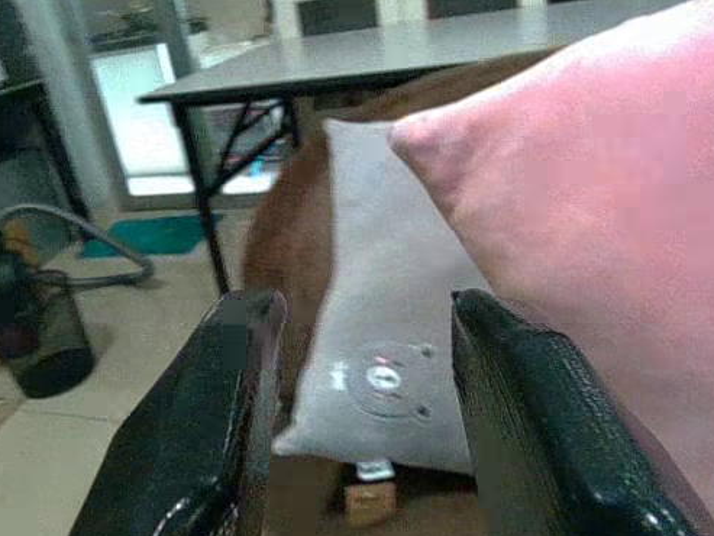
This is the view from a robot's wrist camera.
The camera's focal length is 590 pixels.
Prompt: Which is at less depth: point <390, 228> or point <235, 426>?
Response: Point <235, 426>.

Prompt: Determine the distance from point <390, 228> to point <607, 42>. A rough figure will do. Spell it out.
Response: Three hundred seventy-three millimetres.

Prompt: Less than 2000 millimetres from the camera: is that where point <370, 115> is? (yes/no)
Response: Yes.

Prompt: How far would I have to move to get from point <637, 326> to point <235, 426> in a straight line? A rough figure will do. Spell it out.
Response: Two hundred twenty-five millimetres.

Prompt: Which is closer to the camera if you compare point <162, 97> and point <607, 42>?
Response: Point <607, 42>.

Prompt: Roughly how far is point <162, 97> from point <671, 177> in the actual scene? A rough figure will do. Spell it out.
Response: One thousand thirty-one millimetres.

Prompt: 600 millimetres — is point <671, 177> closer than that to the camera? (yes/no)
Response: Yes.

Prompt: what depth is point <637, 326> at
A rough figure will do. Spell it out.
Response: Two hundred forty-eight millimetres.

